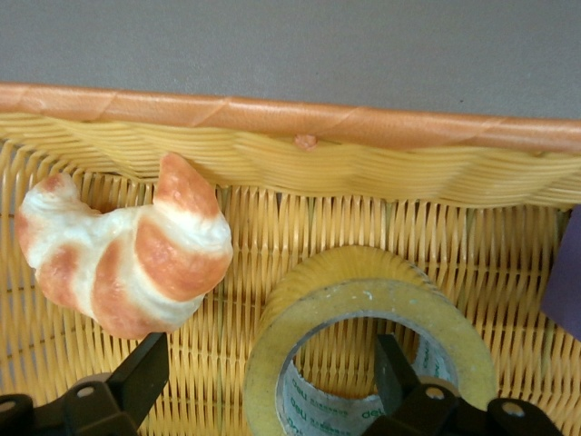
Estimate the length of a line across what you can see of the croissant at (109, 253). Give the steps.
Actual size ≈ 9.5 cm
Edge pixels: (32, 267), (231, 231)
Size in the image = sqrt((231 - 32)^2 + (267 - 231)^2) = 202 px
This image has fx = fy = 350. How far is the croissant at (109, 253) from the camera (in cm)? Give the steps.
Depth = focal length * actual size / size in the image = 350 * 9.5 / 202 = 16.5 cm
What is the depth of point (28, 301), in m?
0.183
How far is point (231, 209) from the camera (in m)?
0.190
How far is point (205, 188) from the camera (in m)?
0.157
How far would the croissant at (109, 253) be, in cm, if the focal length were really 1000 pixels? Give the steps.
Depth = focal length * actual size / size in the image = 1000 * 9.5 / 202 = 47.0 cm
